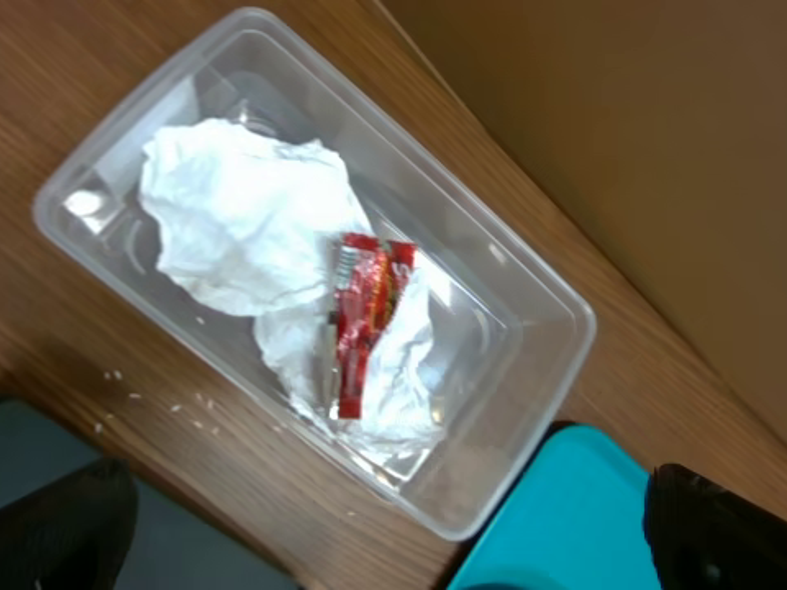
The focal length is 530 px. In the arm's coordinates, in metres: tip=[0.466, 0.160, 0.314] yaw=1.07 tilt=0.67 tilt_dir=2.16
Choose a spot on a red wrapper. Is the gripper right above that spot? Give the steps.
Red wrapper: at (376, 261)
Going straight down, the gripper lands at: (241, 394)
Gap right in the image: about 0.089 m
Gap up in the image: about 0.099 m
Image right, in the arm's axes = (cos(yaw), sin(yaw)) = (cos(1.07), sin(1.07)) = (0.480, 0.877)
Image up, in the arm's axes = (-sin(yaw), cos(yaw)) = (-0.877, 0.480)
Move = gap right * image right + gap up * image up = 0.089 * (0.480, 0.877) + 0.099 * (-0.877, 0.480) = (-0.044, 0.126) m
New position = tip + move = (0.466, 0.160) + (-0.044, 0.126) = (0.422, 0.286) m
Length of the move = sqrt((-0.044)^2 + 0.126^2) = 0.133 m
Lined up (within 0.02 m)? 0.133 >= 0.02, so no
